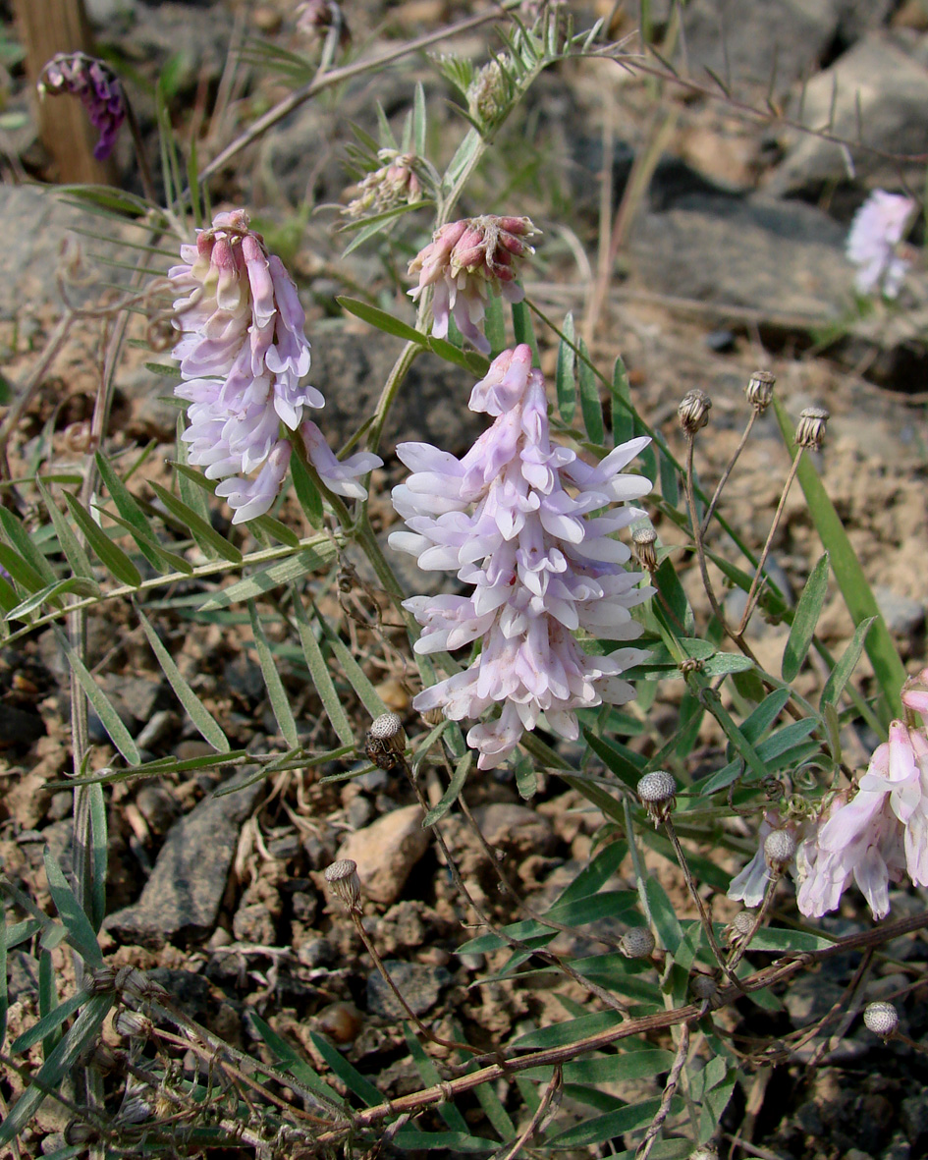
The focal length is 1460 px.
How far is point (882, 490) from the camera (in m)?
0.29
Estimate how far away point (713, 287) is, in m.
0.35
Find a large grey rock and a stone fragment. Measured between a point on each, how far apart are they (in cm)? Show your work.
Large grey rock: at (747, 258), depth ≈ 37.0 cm
Stone fragment: at (187, 875), depth ≈ 20.8 cm
Difference in the image plane ≈ 16.6 cm
Depth difference = 37.0 - 20.8 = 16.2 cm
Distance = √(difference in the image plane² + depth difference²) = √(16.6² + 16.2²) = 23.2 cm
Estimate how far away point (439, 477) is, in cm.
16.0
